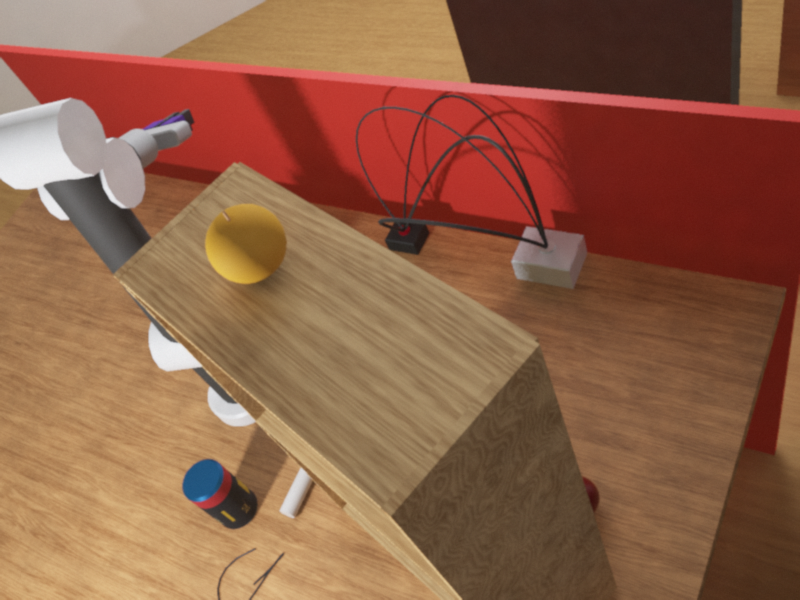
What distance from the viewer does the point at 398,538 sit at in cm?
83.6

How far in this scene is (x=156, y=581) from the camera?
1.24 meters

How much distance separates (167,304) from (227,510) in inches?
22.54

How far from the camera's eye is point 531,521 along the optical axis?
0.72 metres

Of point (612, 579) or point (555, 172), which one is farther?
point (555, 172)

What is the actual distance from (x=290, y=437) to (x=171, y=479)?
480 millimetres

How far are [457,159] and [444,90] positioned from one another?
15.8 cm

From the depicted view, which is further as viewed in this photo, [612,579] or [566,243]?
[566,243]

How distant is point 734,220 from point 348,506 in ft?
2.35

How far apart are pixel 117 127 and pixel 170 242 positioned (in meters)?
1.21

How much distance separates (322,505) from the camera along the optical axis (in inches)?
48.21

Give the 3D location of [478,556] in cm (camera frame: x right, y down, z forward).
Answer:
(6.5, 21.1, 66.8)

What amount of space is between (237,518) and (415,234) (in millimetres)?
563

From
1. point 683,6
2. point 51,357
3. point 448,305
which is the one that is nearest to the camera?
point 448,305

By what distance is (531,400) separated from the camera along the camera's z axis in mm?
606

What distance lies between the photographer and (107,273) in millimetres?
1678

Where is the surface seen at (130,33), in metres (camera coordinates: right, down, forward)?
(-1.117, -1.104, 3.368)

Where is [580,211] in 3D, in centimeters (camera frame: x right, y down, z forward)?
(30.2, -14.8, 135.8)

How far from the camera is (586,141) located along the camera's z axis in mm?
1213

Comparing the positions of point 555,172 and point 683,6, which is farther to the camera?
point 683,6

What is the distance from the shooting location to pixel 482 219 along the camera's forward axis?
4.939 ft

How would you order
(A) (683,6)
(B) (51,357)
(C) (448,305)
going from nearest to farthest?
(C) (448,305)
(B) (51,357)
(A) (683,6)

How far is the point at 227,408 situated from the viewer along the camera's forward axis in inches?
52.72
